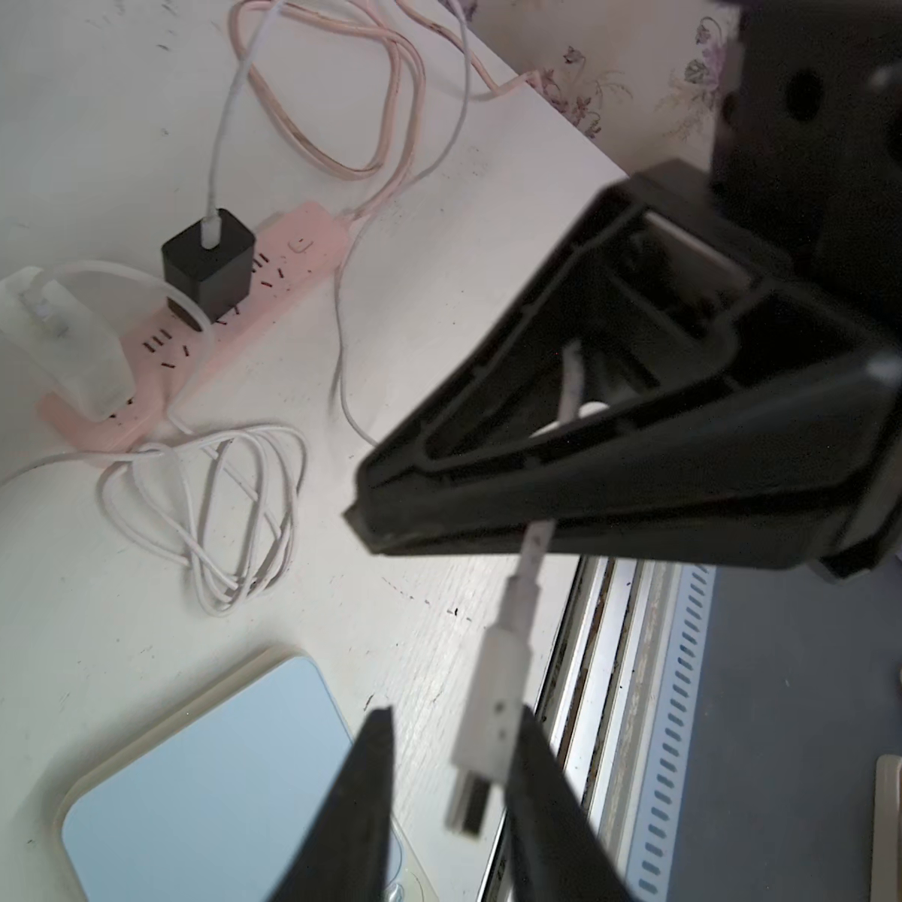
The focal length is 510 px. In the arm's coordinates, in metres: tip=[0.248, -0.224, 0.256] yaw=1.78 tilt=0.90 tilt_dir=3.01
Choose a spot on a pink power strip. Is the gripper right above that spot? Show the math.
Pink power strip: at (304, 242)
Where the gripper would land: (454, 730)
Offset right in the picture ≈ -0.027 m
Offset up in the picture ≈ 0.274 m
Picture right, in the arm's axes = (cos(yaw), sin(yaw)) = (cos(1.78), sin(1.78)) = (-0.208, 0.978)
Picture up, in the arm's axes = (-sin(yaw), cos(yaw)) = (-0.978, -0.208)
Move = offset right · picture right + offset up · picture up = -0.027 · (-0.208, 0.978) + 0.274 · (-0.978, -0.208) = (-0.262, -0.083) m
Goal = tip + move = (0.248, -0.224) + (-0.262, -0.083) = (-0.014, -0.307) m
Distance to move = √((-0.262)² + (-0.083)²) = 0.275 m
Lined up (within 0.02 m)? 0.275 ≥ 0.02, so no
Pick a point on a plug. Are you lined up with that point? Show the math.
Plug: at (209, 273)
Where the gripper would land: (454, 730)
Offset right in the picture ≈ -0.077 m
Offset up in the picture ≈ 0.195 m
Picture right, in the arm's axes = (cos(yaw), sin(yaw)) = (cos(1.78), sin(1.78)) = (-0.208, 0.978)
Picture up, in the arm's axes = (-sin(yaw), cos(yaw)) = (-0.978, -0.208)
Move = offset right · picture right + offset up · picture up = -0.077 · (-0.208, 0.978) + 0.195 · (-0.978, -0.208) = (-0.175, -0.116) m
Goal = tip + move = (0.248, -0.224) + (-0.175, -0.116) = (0.073, -0.340) m
Distance to move = √((-0.175)² + (-0.116)²) = 0.210 m
Lined up (within 0.02 m)? 0.210 ≥ 0.02, so no
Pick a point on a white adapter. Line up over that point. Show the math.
White adapter: at (49, 324)
Where the gripper would land: (454, 730)
Offset right in the picture ≈ -0.137 m
Offset up in the picture ≈ 0.146 m
Picture right, in the arm's axes = (cos(yaw), sin(yaw)) = (cos(1.78), sin(1.78)) = (-0.208, 0.978)
Picture up, in the arm's axes = (-sin(yaw), cos(yaw)) = (-0.978, -0.208)
Move = offset right · picture right + offset up · picture up = -0.137 · (-0.208, 0.978) + 0.146 · (-0.978, -0.208) = (-0.114, -0.164) m
Goal = tip + move = (0.248, -0.224) + (-0.114, -0.164) = (0.134, -0.388) m
Distance to move = √((-0.114)² + (-0.164)²) = 0.200 m
Lined up before the move (within 0.02 m)? 0.200 ≥ 0.02, so no
